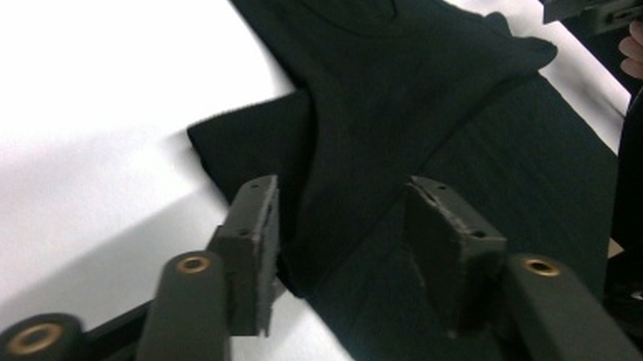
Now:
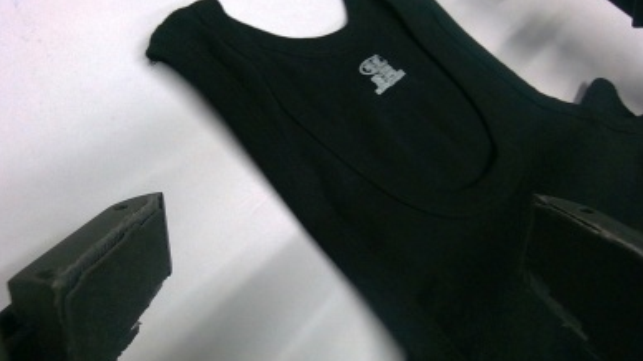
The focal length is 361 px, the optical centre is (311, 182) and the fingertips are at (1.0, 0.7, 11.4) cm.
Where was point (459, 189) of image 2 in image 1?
[361, 22]
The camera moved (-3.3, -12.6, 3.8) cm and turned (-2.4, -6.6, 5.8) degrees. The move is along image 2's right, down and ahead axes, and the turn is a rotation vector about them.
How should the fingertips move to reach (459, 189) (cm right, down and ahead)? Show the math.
Same point in image 1: (361, 22)
Lens distortion: small
Without the rotation = (361, 22) rotated by (2.4, 6.6, -5.8) degrees = (388, -7)
Disparity in y = -7 − 189 = -196 px
Pixels from centre = -7 − 182 = -189 px
Depth = (focal length × move down − pixels from centre × move ahead) ÷ disparity = (361 × (-12.6) − (-189) × 3.8) ÷ (-196) = (-4548.6 − (-718.2)) ÷ (-196) = -3830.4 ÷ (-196) = 19.5 cm
Right of the camera = (x − centre x) × depth ÷ focal length = (459 − 311) × 19.5 ÷ 361 = 8.0 cm
Down from the camera = (y − centre y) × depth ÷ focal length = (189 − 182) × 19.5 ÷ 361 = 0.4 cm
From the fingertips = (right, down, depth) − fingertips = (8.0, 0.4, 19.5) − (1.0, 0.7, 11.4) = (7.0, -0.3, 8.1) cm
Is that point where the fingertips would close? no
